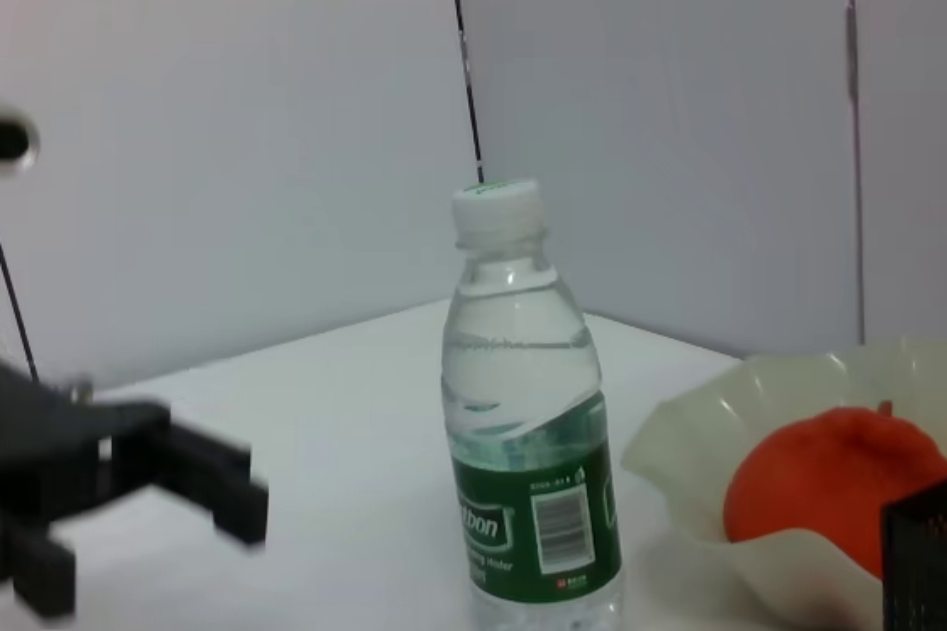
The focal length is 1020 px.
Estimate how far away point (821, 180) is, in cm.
56.9
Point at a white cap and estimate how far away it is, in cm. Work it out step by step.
Position in the image: (498, 213)
Endpoints: (455, 220), (541, 208)
Size in the image = sqrt((541 - 455)**2 + (220 - 208)**2) = 87 px
Actual size ~ 2.9 cm
Distance = focal length * actual size / size in the image = 1020 * 2.9 / 87 = 34.0 cm
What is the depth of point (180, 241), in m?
0.825
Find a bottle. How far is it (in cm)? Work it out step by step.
Position in the image: (525, 403)
Endpoints: (448, 433), (604, 412)
Size in the image = sqrt((604 - 448)**2 + (433 - 412)**2) = 157 px
Actual size ~ 5.7 cm
Distance = focal length * actual size / size in the image = 1020 * 5.7 / 157 = 37.0 cm
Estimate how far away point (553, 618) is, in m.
0.375
